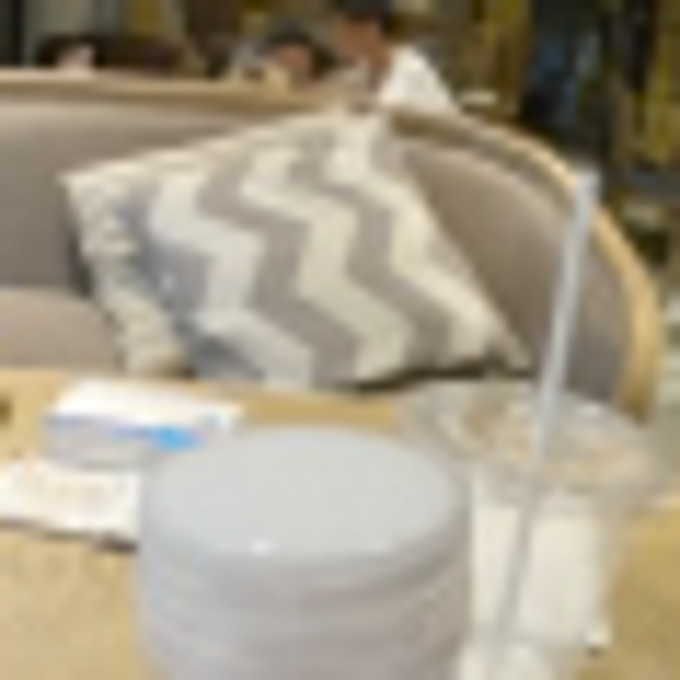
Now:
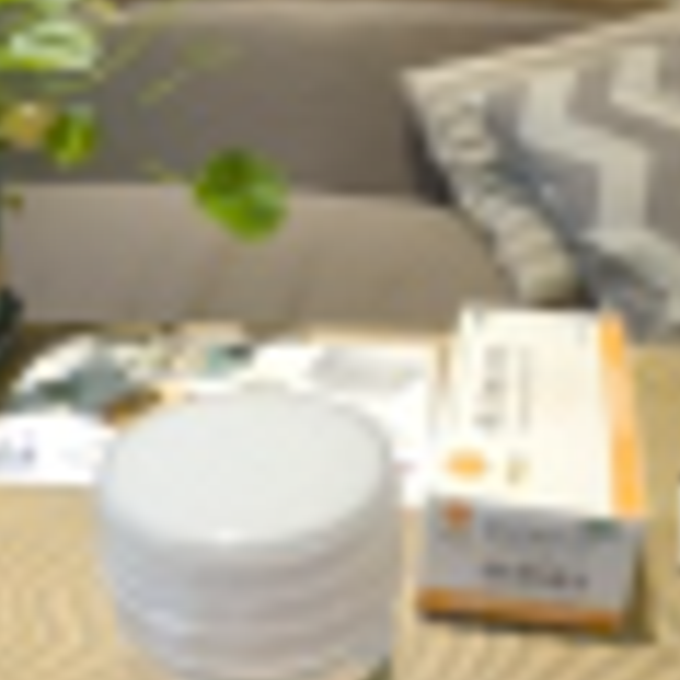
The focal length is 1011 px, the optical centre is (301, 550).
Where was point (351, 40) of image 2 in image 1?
[25, 142]
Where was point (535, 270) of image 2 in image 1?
[147, 351]
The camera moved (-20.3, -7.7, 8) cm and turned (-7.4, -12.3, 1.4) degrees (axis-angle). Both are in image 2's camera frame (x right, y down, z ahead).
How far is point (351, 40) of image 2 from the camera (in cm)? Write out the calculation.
In image 1: (25, 142)
Lens distortion: too large to triangulate
Estimated depth ≈ 127.0 cm
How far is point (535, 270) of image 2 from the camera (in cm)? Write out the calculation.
In image 1: (147, 351)
Lens distortion: too large to triangulate
Estimated depth ≈ 110.1 cm
